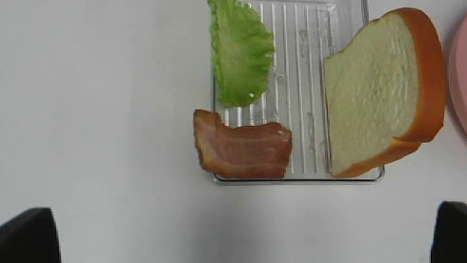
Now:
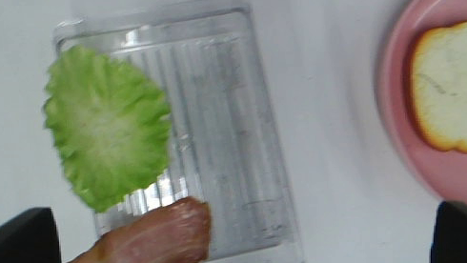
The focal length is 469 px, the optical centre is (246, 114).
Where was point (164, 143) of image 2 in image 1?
[265, 74]
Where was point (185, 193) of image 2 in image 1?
[274, 119]
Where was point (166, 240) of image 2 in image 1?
[253, 152]
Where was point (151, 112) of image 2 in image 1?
[259, 48]
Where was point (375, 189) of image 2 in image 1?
[434, 154]
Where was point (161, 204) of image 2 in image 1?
[253, 123]
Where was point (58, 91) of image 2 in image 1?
out of view
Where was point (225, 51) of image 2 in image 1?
[326, 17]
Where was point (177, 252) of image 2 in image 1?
[260, 166]
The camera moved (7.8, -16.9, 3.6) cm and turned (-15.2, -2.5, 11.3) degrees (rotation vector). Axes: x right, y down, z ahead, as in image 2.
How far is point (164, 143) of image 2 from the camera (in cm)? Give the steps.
Match in image 1: (265, 74)
Lens distortion: small
Corrected for the turn = (265, 74) rotated by (15.2, 2.5, -11.3) degrees = (266, -62)
Shift in y = -62 - 143 = -205 px
Pixels from centre = -62 - 114 = -176 px
Depth = (focal length * move down - pixels from centre * move ahead) / shift = (469 * (-16.9) - (-176) * 3.6) / (-205) = (-7926.1 - (-633.6)) / (-205) = -7292.5 / (-205) = 35.6 cm
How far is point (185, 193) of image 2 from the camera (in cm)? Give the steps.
Match in image 1: (274, 119)
Lens distortion: small
Corrected for the turn = (274, 119) rotated by (15.2, 2.5, -11.3) degrees = (284, -15)
Shift in y = -15 - 193 = -208 px
Pixels from centre = -15 - 114 = -129 px
Depth = (focal length * move down - pixels from centre * move ahead) / shift = (469 * (-16.9) - (-129) * 3.6) / (-208) = (-7926.1 - (-464.4)) / (-208) = -7461.7 / (-208) = 35.9 cm
